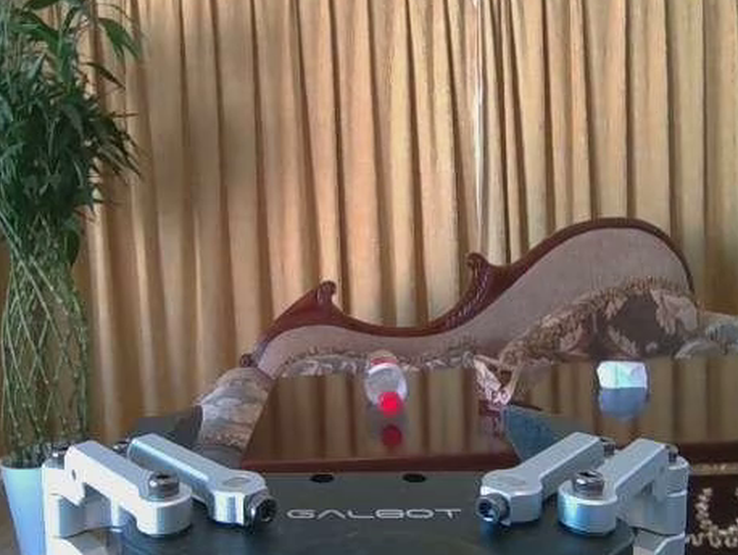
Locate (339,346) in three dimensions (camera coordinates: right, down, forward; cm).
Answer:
(-11.0, 24.4, 227.2)

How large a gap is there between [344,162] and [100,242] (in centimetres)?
117.3

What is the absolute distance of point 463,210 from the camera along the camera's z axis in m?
2.933

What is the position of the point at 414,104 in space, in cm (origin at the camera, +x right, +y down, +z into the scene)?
(20.4, -78.8, 290.1)

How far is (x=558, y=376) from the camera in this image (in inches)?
43.32

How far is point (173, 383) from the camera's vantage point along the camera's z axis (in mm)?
2898

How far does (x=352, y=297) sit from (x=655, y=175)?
149.5 centimetres

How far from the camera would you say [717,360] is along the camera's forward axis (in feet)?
3.891

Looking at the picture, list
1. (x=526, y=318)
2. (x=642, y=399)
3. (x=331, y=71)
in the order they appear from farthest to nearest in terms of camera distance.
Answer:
(x=331, y=71) > (x=526, y=318) > (x=642, y=399)

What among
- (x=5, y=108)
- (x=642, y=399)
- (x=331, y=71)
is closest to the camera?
(x=642, y=399)

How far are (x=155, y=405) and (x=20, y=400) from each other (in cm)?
69.2

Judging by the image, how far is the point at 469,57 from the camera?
9.491 ft

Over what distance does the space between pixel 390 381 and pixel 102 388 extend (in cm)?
226.1

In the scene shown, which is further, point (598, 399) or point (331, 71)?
point (331, 71)

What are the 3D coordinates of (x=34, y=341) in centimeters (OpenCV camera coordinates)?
(-116.9, 22.3, 213.5)

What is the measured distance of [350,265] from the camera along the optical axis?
292.2 cm

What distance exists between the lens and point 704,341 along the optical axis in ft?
6.698

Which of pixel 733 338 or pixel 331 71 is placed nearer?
pixel 733 338

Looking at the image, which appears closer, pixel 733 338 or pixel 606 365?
pixel 606 365

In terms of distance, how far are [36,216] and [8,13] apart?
69.5cm

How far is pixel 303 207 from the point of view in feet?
9.495

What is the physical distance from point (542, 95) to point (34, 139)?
214.4 centimetres

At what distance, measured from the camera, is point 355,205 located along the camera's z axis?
2.896m
